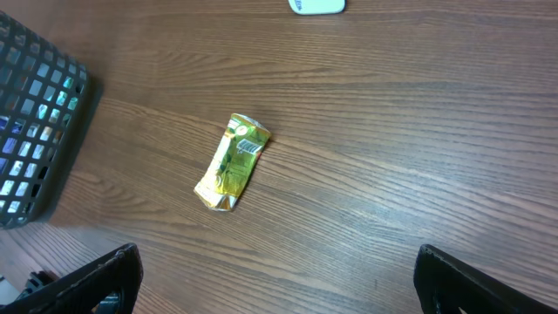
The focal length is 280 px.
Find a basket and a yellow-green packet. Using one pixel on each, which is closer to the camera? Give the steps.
Basket: at (49, 91), depth ~ 53.0 cm
Yellow-green packet: at (220, 187), depth ~ 38.5 cm
Compare the depths: 38.5 < 53.0
Answer: yellow-green packet
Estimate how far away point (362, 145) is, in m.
0.375
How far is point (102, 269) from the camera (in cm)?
7.5
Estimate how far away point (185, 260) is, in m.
0.434
